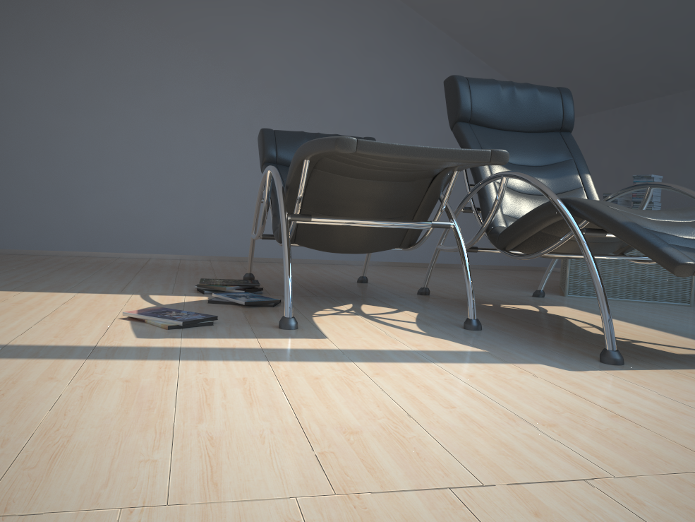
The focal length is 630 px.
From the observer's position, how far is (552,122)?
3511 mm

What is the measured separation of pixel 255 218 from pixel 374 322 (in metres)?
1.37

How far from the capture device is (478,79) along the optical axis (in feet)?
11.3

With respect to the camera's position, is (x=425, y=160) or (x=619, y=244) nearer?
(x=425, y=160)

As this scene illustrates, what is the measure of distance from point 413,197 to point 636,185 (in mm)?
1130

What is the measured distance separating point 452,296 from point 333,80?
2.77m

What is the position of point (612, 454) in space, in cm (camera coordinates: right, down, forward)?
(51, 37, 120)

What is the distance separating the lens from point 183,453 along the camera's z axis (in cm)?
110

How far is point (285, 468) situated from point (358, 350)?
0.99 metres

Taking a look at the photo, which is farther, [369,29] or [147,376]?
[369,29]

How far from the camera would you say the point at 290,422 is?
130 cm

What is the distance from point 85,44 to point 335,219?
361 centimetres

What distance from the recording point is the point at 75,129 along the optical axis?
16.9 ft

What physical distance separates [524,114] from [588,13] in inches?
59.8

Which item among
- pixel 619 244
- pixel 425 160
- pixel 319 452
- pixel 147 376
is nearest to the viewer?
pixel 319 452

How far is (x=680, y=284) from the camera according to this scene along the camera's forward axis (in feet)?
12.5

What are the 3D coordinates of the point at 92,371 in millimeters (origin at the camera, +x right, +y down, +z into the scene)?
(-659, 284, 1621)

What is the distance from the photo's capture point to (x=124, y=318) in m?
2.42

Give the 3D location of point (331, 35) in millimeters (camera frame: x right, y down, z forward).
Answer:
(-145, -2013, 5588)

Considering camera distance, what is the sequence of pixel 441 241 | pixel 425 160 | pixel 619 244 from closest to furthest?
pixel 425 160
pixel 619 244
pixel 441 241

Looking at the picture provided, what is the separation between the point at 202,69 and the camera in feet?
17.5

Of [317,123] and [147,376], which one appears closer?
[147,376]

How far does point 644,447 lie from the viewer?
1.25 m
